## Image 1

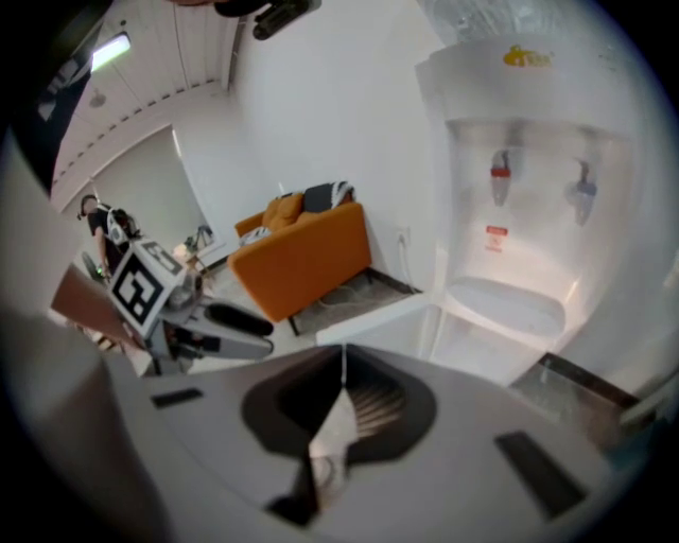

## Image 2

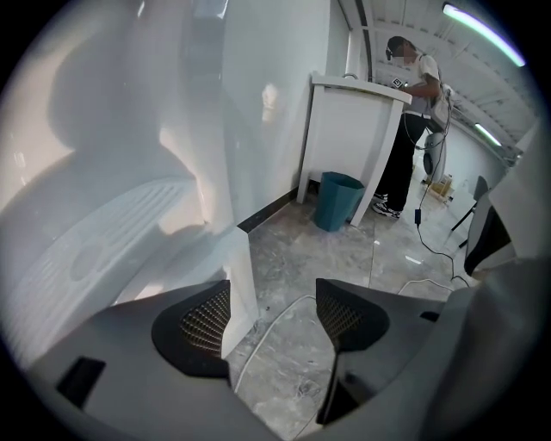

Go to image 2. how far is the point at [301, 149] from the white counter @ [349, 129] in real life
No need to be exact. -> 0.30 meters
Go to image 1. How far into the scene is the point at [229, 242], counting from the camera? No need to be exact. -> 2.26 meters
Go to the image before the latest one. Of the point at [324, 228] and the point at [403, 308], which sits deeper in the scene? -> the point at [324, 228]
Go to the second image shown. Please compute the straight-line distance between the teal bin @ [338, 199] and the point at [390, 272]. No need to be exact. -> 0.47 meters
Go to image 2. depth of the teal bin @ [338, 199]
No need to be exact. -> 0.58 meters
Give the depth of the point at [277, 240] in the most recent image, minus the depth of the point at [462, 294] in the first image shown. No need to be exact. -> 0.38 meters
